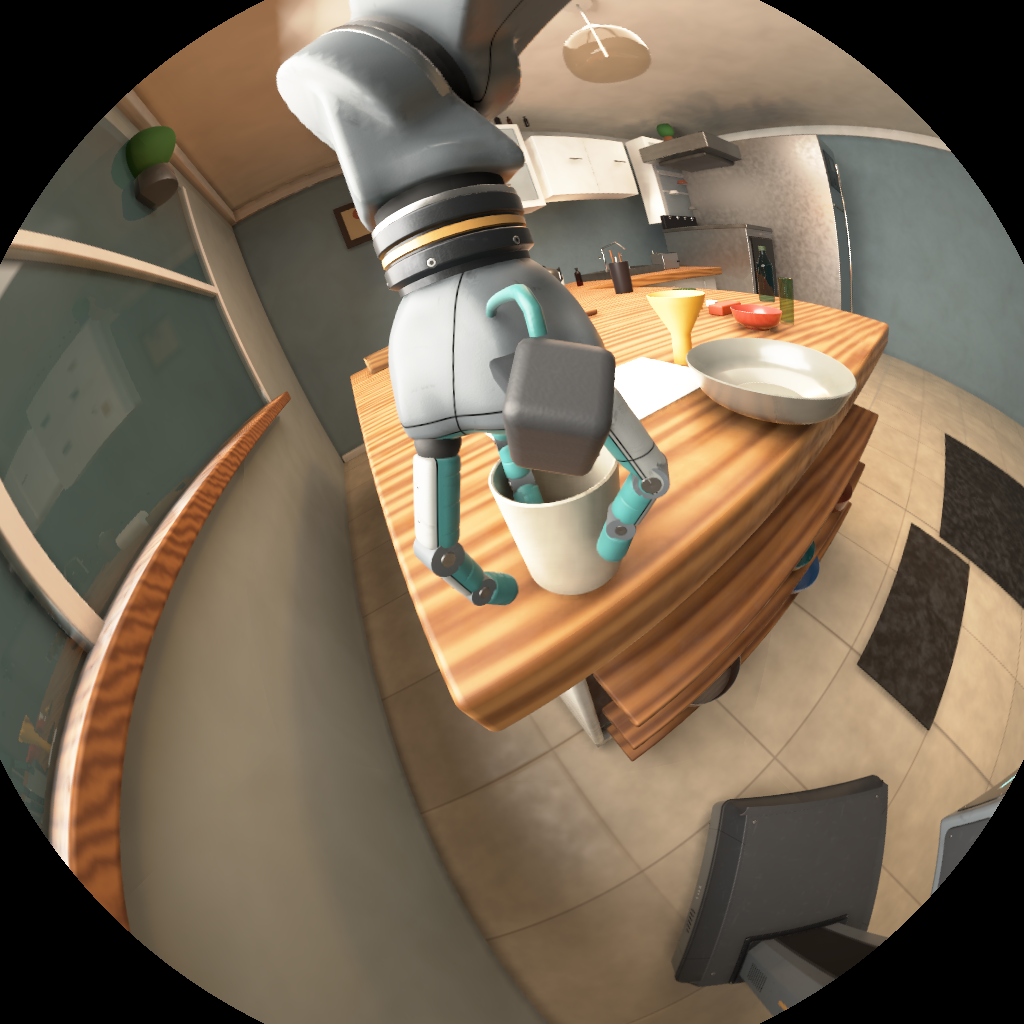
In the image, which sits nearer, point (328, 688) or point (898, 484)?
point (328, 688)

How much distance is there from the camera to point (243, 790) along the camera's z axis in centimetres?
32.3

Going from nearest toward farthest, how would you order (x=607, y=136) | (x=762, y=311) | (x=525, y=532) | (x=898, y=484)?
(x=525, y=532) < (x=762, y=311) < (x=898, y=484) < (x=607, y=136)

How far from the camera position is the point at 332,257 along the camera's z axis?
2273 mm

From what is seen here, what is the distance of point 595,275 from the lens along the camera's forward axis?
2.475 meters

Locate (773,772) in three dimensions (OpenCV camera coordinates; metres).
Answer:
(0.758, 0.755, 0.576)

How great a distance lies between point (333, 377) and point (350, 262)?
116.7 centimetres

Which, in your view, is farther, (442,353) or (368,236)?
(368,236)

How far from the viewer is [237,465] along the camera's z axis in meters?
0.740

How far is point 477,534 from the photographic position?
1.071ft

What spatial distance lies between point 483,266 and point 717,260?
162.23 inches

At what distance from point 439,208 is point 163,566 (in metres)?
0.610

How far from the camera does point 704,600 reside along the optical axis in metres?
0.518

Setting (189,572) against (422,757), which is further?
(422,757)

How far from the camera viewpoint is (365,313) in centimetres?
271.0

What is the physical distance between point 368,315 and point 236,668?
324.0 cm

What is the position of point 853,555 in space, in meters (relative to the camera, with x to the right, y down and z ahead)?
(1.469, 0.187, 0.942)

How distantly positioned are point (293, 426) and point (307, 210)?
7.411ft

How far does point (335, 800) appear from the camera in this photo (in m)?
0.525

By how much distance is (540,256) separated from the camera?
3139 millimetres

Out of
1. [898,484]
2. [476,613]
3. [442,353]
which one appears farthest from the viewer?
[898,484]

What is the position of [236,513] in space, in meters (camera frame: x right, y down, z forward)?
(-0.884, 0.005, 0.852)

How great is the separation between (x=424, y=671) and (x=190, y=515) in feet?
3.410
